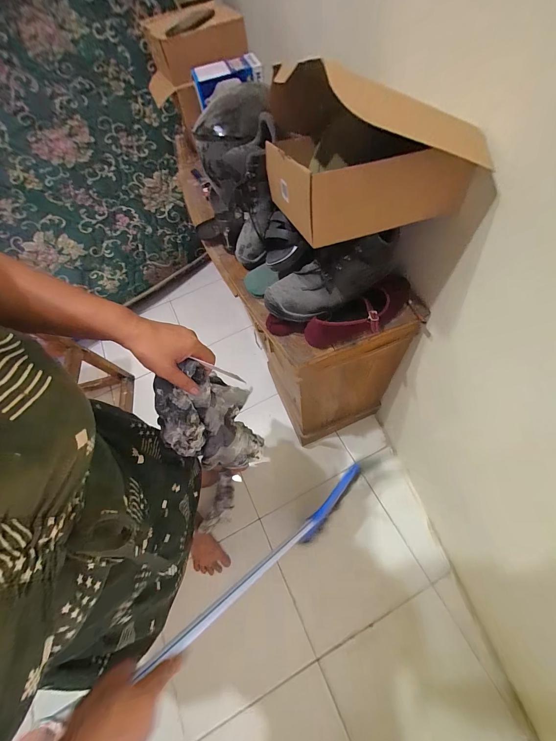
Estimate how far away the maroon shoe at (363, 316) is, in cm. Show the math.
Edge pixels: (308, 343), (410, 286)
Physical size across the view ≈ 24.0 cm
Size in the image = √((410 − 308)² + (343 − 286)²) = 117 px
Focal length ≈ 280 px
Depth = focal length × physical size ÷ size in the image = 280 × 24.0 ÷ 117 = 57.4 cm
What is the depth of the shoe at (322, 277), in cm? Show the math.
Edge pixels: (268, 312), (398, 234)
Physical size across the view ≈ 29.6 cm
Size in the image = √((398 − 268)² + (312 − 234)²) = 152 px
Depth = focal length × physical size ÷ size in the image = 280 × 29.6 ÷ 152 = 54.5 cm
